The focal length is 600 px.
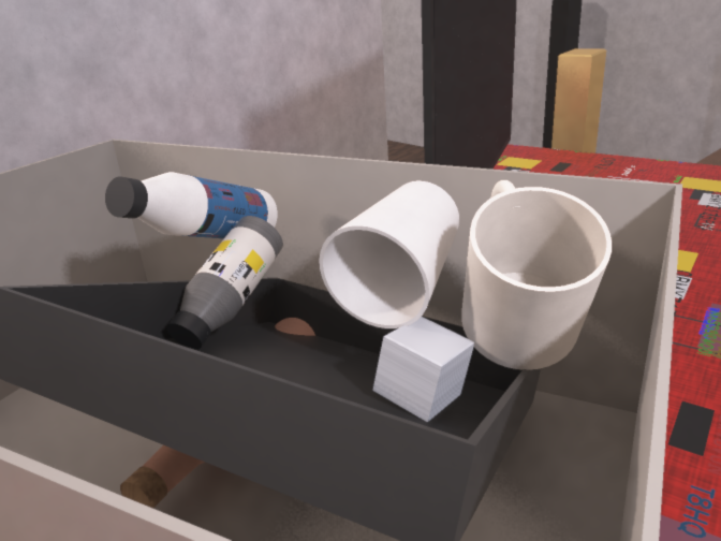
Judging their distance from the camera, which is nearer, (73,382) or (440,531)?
(440,531)

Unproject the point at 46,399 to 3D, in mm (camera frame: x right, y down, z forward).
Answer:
(-319, 132, 622)

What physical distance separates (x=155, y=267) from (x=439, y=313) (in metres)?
0.380

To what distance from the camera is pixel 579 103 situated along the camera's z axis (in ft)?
4.862

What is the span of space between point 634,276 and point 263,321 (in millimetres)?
355

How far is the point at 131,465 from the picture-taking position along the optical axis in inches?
20.71

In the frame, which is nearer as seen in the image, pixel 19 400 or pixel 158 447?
pixel 158 447

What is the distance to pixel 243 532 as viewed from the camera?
0.451 meters

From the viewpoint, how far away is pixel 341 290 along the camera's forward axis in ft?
1.469

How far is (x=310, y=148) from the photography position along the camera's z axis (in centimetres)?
139.1

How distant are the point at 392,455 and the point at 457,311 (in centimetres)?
33.8

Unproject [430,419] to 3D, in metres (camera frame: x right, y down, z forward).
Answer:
(0.048, 0.102, 0.406)

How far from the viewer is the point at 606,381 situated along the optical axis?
53.6 cm

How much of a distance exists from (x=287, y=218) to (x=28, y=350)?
32.8cm

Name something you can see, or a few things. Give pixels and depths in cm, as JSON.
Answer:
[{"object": "bottle", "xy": [188, 204], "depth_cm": 47.6}, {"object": "cube", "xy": [423, 367], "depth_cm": 39.4}, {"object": "cup", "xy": [384, 266], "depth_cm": 47.8}, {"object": "mug", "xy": [536, 256], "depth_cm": 44.1}]

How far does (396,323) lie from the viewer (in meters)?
0.431

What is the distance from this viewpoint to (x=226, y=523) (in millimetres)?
461

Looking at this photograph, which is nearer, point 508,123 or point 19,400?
point 19,400
